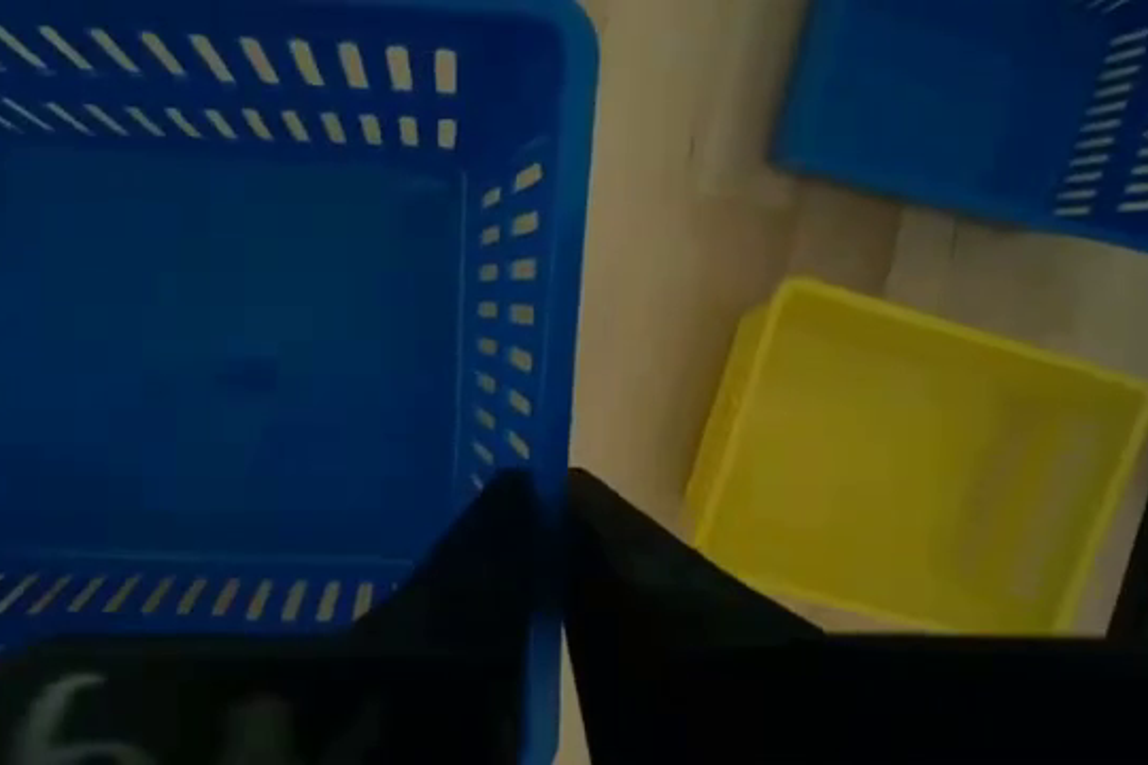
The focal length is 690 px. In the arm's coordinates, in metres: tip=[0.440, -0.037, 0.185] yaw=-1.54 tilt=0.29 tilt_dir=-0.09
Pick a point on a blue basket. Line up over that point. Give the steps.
Blue basket: at (192, 222)
Where the gripper would land: (515, 440)
Offset right in the image ≈ -0.084 m
Offset up in the image ≈ 0.059 m
Image right, in the arm's axes = (cos(yaw), sin(yaw)) = (cos(-1.54), sin(-1.54)) = (0.031, -1.000)
Image up, in the arm's axes = (-sin(yaw), cos(yaw)) = (1.000, 0.031)
Move = offset right * image right + offset up * image up = -0.084 * (0.031, -1.000) + 0.059 * (1.000, 0.031) = (0.056, 0.086) m
Target = tip + move = (0.440, -0.037) + (0.056, 0.086) = (0.496, 0.049) m
Length of the move = sqrt(0.056^2 + 0.086^2) = 0.103 m
Lined up to begin with (within 0.02 m)? 0.103 >= 0.02, so no
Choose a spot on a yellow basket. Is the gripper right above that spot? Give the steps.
Yellow basket: at (919, 449)
Where the gripper would land: (515, 440)
Offset right in the image ≈ 0.189 m
Offset up in the image ≈ -0.021 m
Image right, in the arm's axes = (cos(yaw), sin(yaw)) = (cos(-1.54), sin(-1.54)) = (0.031, -1.000)
Image up, in the arm's axes = (-sin(yaw), cos(yaw)) = (1.000, 0.031)
Move = offset right * image right + offset up * image up = 0.189 * (0.031, -1.000) + (-0.021) * (1.000, 0.031) = (-0.015, -0.190) m
Target = tip + move = (0.440, -0.037) + (-0.015, -0.190) = (0.425, -0.227) m
Length of the move = sqrt((-0.015)^2 + (-0.190)^2) = 0.191 m
Lined up (within 0.02 m)? 0.191 >= 0.02, so no
